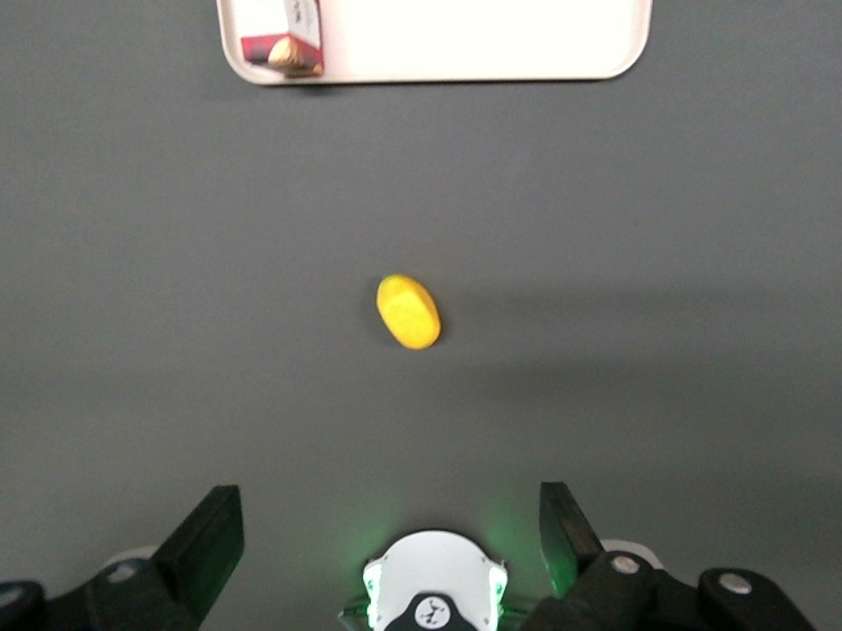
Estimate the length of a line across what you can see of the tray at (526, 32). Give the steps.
True size ≈ 38.5 cm
Edge pixels: (221, 43), (646, 43)
Apparent size = 646 - 221 = 425 px
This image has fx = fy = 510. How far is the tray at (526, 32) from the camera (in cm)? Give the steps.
Distance = focal length × true size / apparent size = 510 × 38.5 / 425 = 46.2 cm
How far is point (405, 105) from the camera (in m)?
0.48
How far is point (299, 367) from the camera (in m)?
0.58
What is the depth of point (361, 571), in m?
0.69
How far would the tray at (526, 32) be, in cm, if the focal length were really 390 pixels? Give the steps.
Distance = focal length × true size / apparent size = 390 × 38.5 / 425 = 35.3 cm
